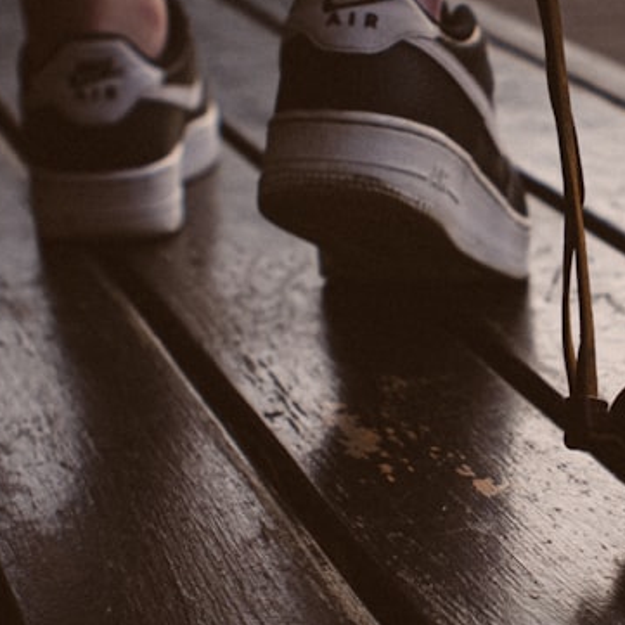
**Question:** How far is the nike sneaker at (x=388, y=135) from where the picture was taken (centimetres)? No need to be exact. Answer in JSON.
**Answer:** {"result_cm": 81}

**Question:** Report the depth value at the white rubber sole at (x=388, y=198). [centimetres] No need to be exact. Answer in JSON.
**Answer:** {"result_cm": 81}

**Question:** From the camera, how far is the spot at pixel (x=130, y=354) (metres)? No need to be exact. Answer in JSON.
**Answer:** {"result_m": 0.84}

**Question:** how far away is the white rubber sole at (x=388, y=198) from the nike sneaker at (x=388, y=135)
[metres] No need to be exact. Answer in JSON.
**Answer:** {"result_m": 0.02}

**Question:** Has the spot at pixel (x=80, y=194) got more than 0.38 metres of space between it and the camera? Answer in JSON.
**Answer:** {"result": true}

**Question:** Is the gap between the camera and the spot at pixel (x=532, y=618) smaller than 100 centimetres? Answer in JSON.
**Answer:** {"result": true}

